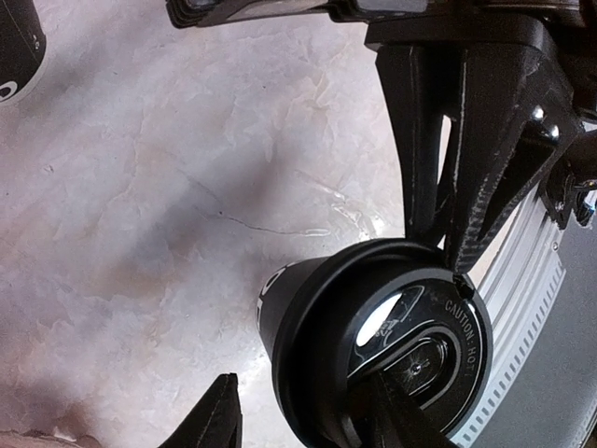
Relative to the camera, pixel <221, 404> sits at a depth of 7.5cm.
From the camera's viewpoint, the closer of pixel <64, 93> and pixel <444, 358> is pixel <444, 358>.
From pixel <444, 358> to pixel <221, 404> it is 7.3cm.
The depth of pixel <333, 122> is 22.4cm.
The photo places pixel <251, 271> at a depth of 20.1cm.
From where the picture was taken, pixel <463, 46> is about 7.9cm away.
